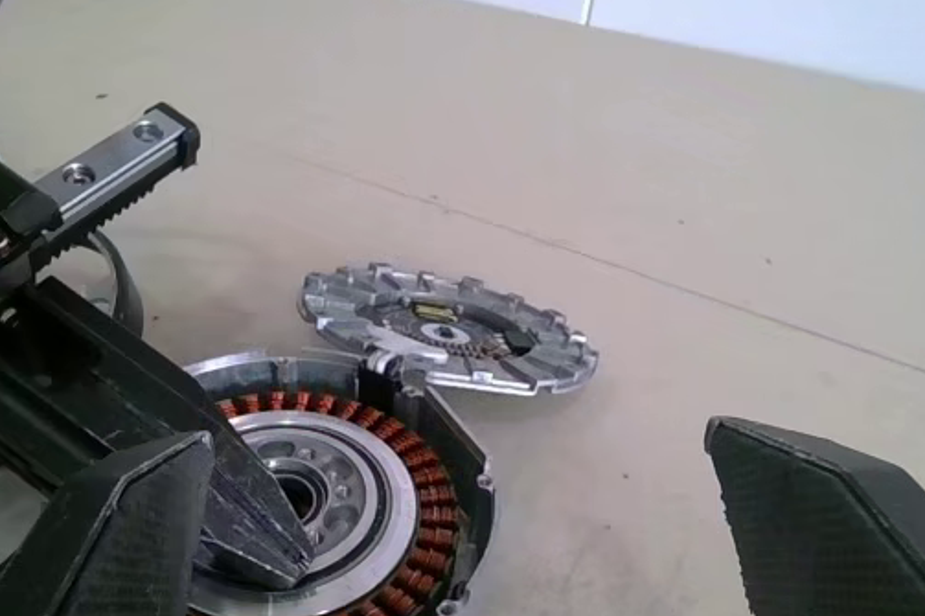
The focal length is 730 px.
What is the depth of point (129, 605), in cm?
7.4
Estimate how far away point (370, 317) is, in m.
0.225
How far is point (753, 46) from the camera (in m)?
0.527
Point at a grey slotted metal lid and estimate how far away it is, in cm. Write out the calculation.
Position in the image: (468, 335)
Edge pixels: (301, 306), (597, 355)
Apparent size = √((597 - 301)² + (355 - 306)²) = 300 px
Actual size ≈ 8.9 cm
Distance from the camera = focal length · actual size / apparent size = 730 · 8.9 / 300 = 21.7 cm
